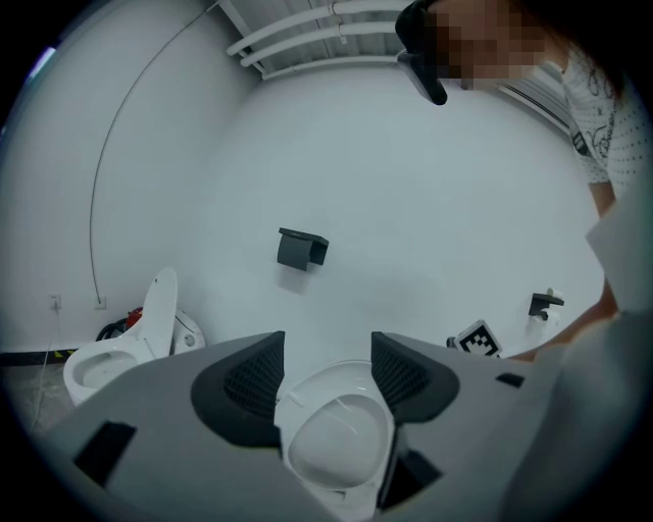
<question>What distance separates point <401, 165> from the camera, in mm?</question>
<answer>around 563 millimetres</answer>
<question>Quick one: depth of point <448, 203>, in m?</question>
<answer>around 0.504 metres</answer>
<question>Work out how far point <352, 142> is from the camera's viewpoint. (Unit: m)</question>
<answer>around 0.629 metres</answer>
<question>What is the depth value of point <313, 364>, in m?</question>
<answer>around 0.583 metres</answer>
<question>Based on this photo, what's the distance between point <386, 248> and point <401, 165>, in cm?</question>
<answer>around 37.3 centimetres</answer>
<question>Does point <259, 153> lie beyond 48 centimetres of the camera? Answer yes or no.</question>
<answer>yes</answer>
